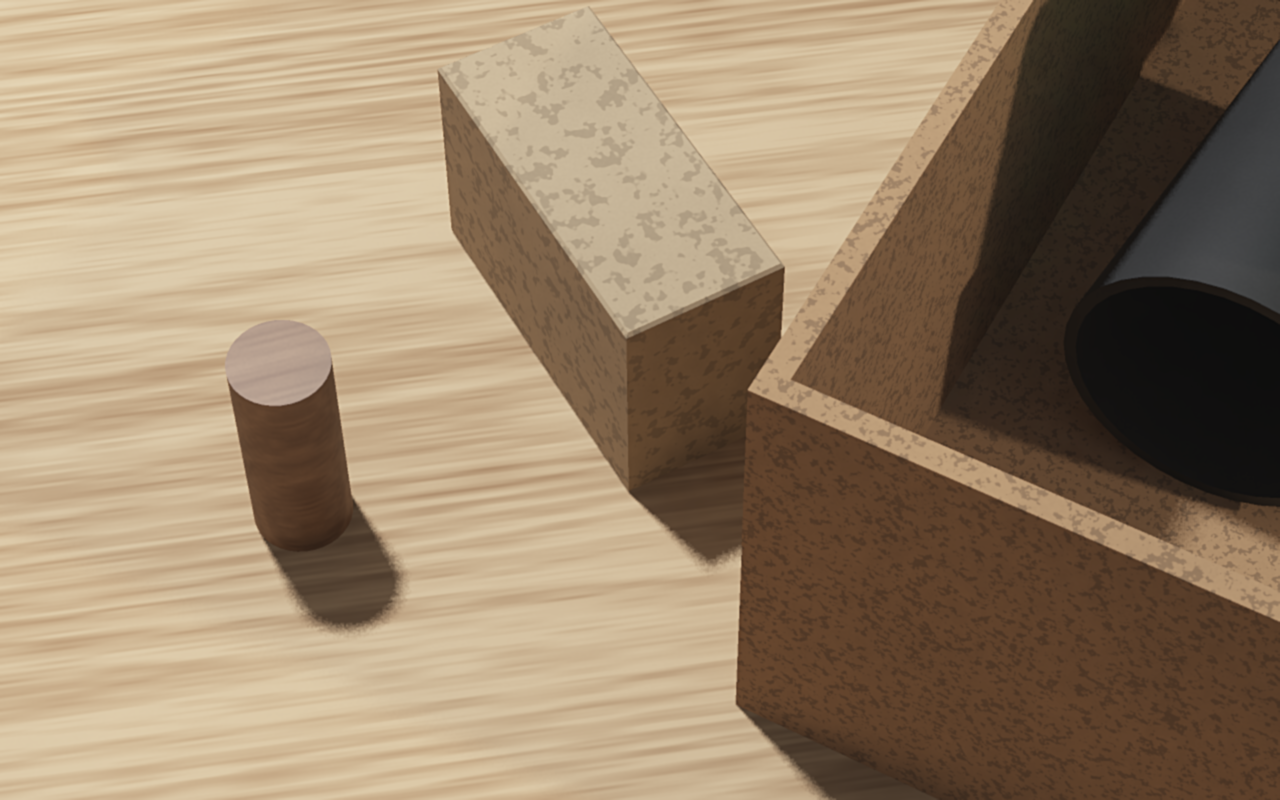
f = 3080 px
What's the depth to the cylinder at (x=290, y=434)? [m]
0.675 m
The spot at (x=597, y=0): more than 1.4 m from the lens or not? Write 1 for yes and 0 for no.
0
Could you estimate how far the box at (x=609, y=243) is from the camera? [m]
0.687 m
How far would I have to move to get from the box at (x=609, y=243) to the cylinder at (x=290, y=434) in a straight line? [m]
0.083 m
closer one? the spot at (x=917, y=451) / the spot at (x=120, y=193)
The spot at (x=917, y=451)
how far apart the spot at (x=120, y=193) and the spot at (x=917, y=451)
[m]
0.273 m
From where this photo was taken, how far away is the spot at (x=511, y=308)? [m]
0.747 m
